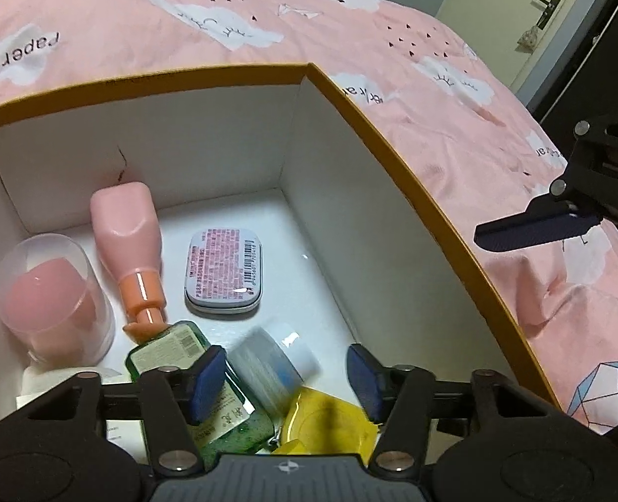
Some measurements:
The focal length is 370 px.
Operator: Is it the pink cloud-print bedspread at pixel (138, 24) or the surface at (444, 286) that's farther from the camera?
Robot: pink cloud-print bedspread at pixel (138, 24)
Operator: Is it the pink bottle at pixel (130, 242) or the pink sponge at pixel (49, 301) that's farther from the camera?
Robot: pink bottle
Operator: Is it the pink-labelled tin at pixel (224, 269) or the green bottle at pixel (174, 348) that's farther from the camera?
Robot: pink-labelled tin
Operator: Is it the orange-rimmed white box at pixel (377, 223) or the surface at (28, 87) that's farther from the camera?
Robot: surface at (28, 87)
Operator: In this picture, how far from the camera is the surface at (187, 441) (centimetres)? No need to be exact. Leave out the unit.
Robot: 6
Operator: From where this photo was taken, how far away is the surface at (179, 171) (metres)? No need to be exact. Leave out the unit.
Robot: 0.24
